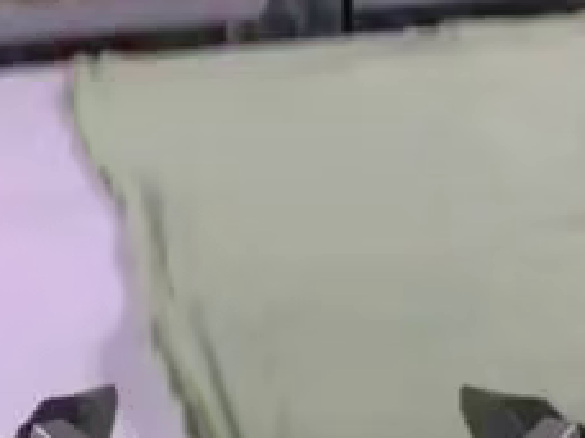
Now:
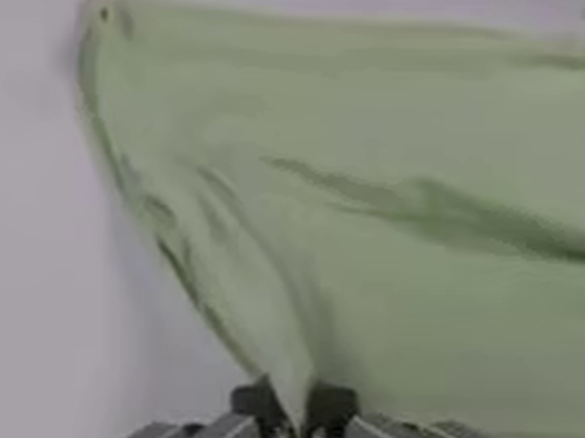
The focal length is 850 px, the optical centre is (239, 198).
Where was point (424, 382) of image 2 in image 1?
[338, 345]
